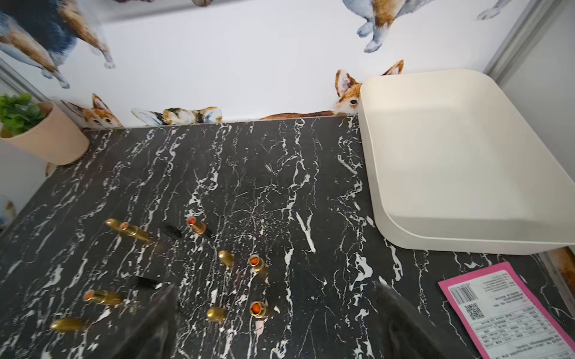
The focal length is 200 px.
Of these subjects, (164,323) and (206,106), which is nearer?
(164,323)

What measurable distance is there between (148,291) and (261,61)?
49.4cm

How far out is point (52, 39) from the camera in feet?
1.530

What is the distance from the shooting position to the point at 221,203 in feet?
1.438

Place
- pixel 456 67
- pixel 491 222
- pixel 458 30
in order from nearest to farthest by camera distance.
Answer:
pixel 491 222
pixel 458 30
pixel 456 67

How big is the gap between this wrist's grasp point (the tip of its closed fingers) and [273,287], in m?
0.269

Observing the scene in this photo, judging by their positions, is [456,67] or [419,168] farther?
[456,67]

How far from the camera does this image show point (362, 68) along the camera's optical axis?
0.450 meters

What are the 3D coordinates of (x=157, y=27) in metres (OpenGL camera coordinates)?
(-0.258, 0.306, -0.427)

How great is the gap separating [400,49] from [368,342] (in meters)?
0.501

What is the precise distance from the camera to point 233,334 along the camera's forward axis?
313 mm

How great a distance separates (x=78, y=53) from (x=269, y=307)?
69.1cm

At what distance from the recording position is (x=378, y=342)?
0.282 m

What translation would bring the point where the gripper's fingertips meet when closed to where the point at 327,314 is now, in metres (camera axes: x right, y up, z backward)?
(0.074, -0.139, -0.212)

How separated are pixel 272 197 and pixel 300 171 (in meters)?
0.084

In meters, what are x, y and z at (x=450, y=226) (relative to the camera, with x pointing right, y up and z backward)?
(0.292, -0.071, -0.341)

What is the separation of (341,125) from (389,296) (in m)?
0.463

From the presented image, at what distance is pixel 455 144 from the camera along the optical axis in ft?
1.386

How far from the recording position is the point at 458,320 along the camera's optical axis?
0.919ft

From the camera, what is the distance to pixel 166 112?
597 mm

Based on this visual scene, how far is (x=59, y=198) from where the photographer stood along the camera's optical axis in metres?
0.520

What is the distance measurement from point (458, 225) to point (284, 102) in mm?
439

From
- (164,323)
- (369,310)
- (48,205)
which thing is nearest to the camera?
(164,323)

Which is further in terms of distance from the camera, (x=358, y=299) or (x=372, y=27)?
(x=372, y=27)

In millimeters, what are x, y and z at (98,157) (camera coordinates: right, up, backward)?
(-520, 65, -580)

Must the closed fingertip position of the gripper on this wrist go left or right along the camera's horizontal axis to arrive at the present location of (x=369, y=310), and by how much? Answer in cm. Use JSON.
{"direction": "right", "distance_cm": 13.5}

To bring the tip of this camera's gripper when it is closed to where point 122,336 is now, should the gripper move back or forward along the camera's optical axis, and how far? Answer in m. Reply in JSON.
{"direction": "back", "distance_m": 0.027}
